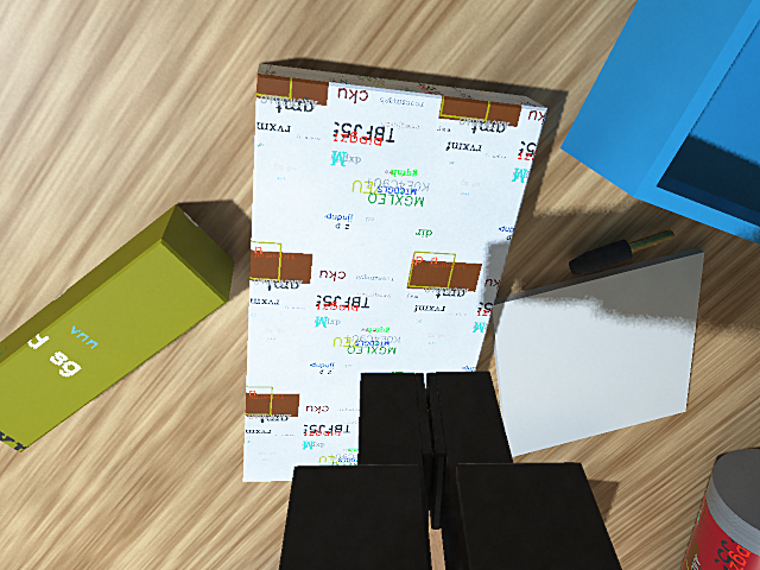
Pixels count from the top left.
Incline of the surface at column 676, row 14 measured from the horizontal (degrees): 90
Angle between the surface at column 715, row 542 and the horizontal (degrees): 86
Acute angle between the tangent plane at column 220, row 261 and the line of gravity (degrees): 0
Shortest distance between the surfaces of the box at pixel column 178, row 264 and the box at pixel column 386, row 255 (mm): 6
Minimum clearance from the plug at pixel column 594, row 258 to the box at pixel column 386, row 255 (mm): 33
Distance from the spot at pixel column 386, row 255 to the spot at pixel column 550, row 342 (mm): 89
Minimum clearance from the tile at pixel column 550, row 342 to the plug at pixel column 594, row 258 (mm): 4
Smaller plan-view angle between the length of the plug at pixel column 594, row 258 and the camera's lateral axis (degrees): 17
